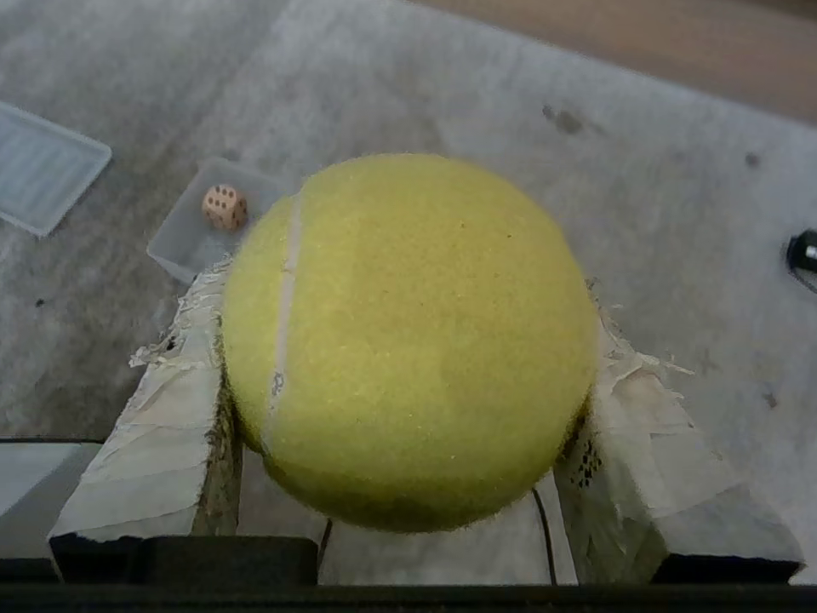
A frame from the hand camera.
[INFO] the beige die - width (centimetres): 6
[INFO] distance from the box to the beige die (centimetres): 10
